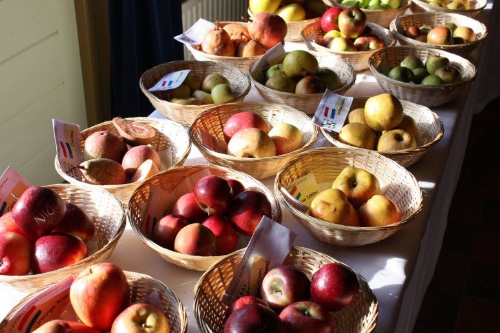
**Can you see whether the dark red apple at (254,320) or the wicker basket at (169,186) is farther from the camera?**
wicker basket

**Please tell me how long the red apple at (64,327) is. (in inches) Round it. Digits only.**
3

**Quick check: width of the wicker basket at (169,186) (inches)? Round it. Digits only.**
9

